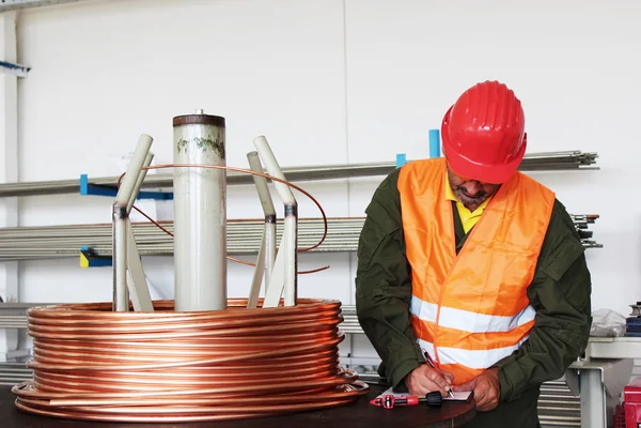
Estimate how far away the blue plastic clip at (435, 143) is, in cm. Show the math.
Edge pixels: (434, 129), (435, 157)
Physical size ≈ 13.6 cm
Size in pixels = √((435 − 434)² + (157 − 129)²) = 28 px
Focal length ≈ 810 px
Distance = focal length × physical size ÷ size in pixels = 810 × 13.6 ÷ 28 = 393.4 cm
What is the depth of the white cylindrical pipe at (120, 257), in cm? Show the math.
Edge pixels: (120, 203), (120, 311)
Physical size ≈ 21.5 cm
Size in pixels = 311 − 203 = 108 px
Distance = focal length × physical size ÷ size in pixels = 810 × 21.5 ÷ 108 = 161.2 cm
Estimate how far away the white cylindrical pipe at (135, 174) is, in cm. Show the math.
Edge pixels: (147, 134), (119, 205)
Physical size ≈ 15.4 cm
Size in pixels = √((147 − 119)² + (205 − 134)²) = 76 px
Distance = focal length × physical size ÷ size in pixels = 810 × 15.4 ÷ 76 = 164.1 cm
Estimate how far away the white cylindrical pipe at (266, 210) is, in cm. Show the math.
Edge pixels: (251, 151), (269, 281)
Physical size ≈ 30.7 cm
Size in pixels = √((269 − 251)² + (281 − 151)²) = 131 px
Distance = focal length × physical size ÷ size in pixels = 810 × 30.7 ÷ 131 = 189.8 cm
